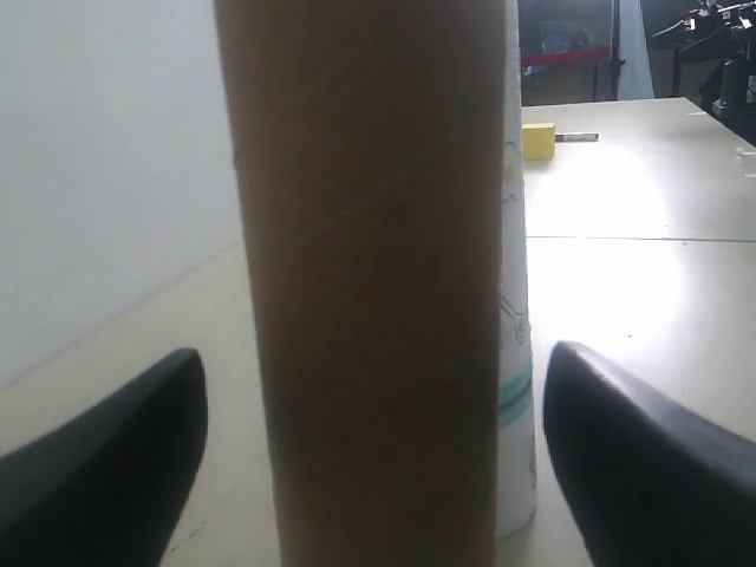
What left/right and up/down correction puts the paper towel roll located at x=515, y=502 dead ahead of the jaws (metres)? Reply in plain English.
Before approaching the paper towel roll located at x=515, y=502, the arm must first move 0.064 m to the right and 0.132 m down.
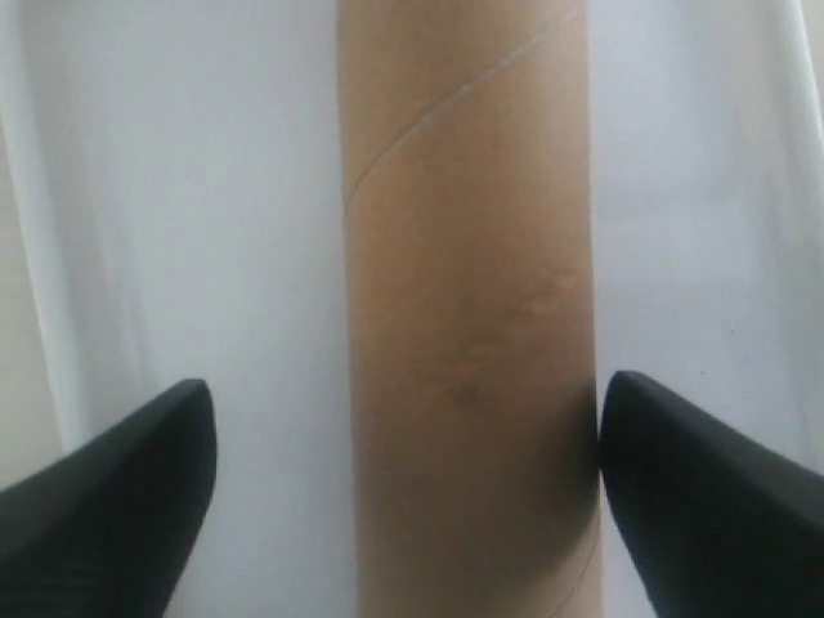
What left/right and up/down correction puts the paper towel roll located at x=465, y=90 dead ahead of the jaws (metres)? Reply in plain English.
Before approaching the paper towel roll located at x=465, y=90, the arm must first move 0.008 m to the right and 0.064 m up.
